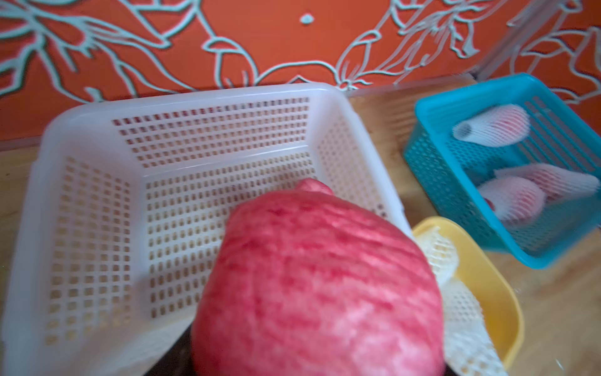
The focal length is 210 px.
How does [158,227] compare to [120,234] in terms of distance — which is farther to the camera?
[158,227]

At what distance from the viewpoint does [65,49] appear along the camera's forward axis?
25.8 cm

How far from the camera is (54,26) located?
0.239m

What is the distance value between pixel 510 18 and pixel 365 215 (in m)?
0.744

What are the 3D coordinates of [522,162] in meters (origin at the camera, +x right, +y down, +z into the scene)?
(0.489, -0.039, 0.470)

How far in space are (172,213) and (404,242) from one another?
0.319 metres

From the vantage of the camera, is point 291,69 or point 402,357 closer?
point 402,357

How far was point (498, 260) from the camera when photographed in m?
0.363

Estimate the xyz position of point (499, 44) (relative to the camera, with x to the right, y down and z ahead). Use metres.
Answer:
(0.524, -0.345, 0.564)

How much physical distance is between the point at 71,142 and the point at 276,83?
1.001 ft

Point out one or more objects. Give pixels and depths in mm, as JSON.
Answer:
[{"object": "bare apple", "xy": [318, 286], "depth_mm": 54}]

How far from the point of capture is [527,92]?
0.445 metres

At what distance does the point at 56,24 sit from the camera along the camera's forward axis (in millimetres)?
238

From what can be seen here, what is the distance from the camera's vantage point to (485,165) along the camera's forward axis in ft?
1.464

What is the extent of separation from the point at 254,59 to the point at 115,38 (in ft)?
0.596

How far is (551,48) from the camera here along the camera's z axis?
19.67 inches

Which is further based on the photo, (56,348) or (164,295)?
(164,295)

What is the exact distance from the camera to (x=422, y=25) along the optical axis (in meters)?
0.425
